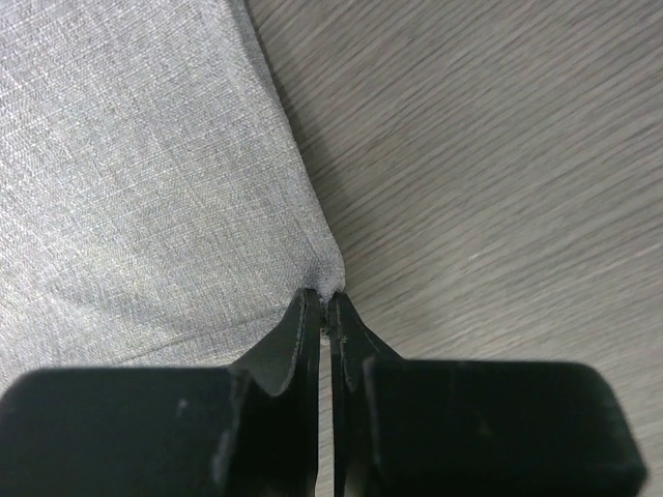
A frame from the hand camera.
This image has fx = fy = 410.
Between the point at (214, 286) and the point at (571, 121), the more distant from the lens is the point at (214, 286).
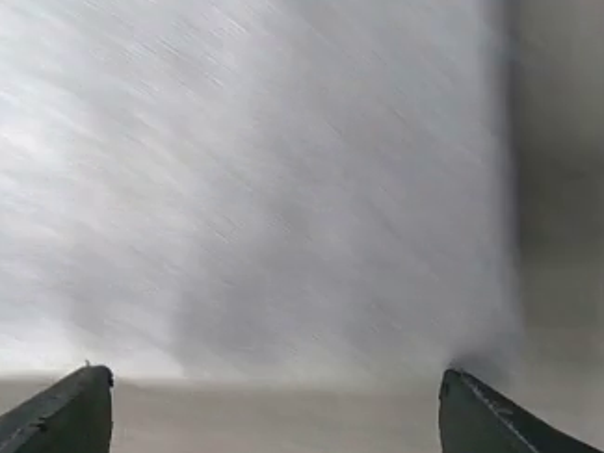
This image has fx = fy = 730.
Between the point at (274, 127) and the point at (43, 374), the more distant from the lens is the point at (43, 374).
